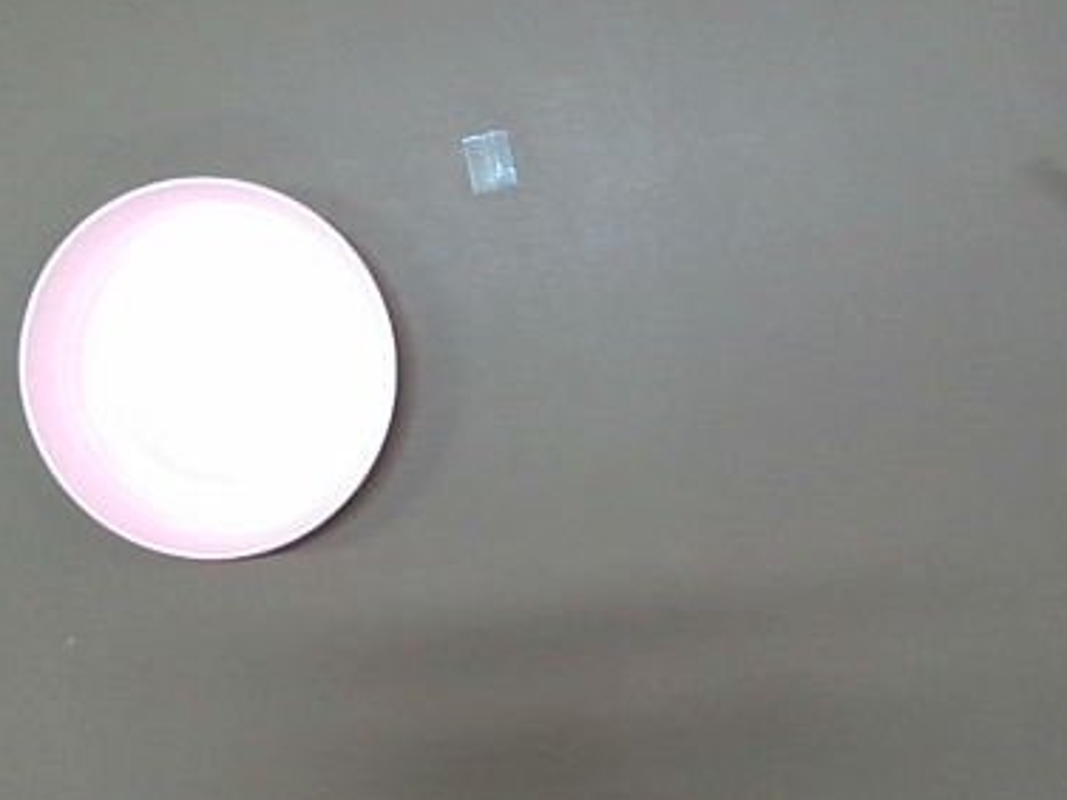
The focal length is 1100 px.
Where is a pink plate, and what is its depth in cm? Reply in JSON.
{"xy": [208, 336], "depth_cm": 58.5}
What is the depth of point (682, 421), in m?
0.59
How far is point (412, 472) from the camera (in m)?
0.59
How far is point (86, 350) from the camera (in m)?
0.58
